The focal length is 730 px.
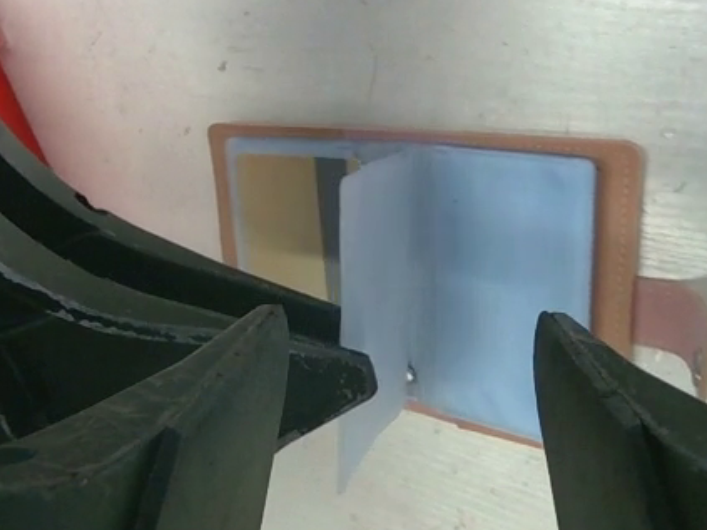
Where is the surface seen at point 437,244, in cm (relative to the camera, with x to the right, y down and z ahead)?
(2.8, -0.7, 24.0)

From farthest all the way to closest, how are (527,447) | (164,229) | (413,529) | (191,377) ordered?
(164,229)
(413,529)
(527,447)
(191,377)

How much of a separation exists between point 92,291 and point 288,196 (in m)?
0.126

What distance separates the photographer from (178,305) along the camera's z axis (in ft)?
0.553

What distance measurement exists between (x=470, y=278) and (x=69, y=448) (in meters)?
0.172

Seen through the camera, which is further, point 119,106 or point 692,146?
point 119,106

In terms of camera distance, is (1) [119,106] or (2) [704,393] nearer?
(2) [704,393]

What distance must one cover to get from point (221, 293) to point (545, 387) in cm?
9.7

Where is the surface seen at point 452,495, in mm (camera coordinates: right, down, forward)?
(38, 88, 279)

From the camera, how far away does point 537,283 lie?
0.729 feet

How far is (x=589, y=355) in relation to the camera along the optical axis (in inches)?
4.32

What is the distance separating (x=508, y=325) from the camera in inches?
9.16

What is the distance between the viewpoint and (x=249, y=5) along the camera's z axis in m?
0.258

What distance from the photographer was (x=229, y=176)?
28.8 cm

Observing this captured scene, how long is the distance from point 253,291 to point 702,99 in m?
0.133

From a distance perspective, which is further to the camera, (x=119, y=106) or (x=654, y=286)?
(x=119, y=106)

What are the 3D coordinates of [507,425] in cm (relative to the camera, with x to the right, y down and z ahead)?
(5.3, 5.5, 24.6)

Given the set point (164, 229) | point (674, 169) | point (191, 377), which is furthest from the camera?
point (164, 229)

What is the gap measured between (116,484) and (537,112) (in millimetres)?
176

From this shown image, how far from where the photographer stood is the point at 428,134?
9.22 inches

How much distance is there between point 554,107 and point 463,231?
0.049 metres

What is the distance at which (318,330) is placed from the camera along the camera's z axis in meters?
0.213

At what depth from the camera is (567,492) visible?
0.375 ft
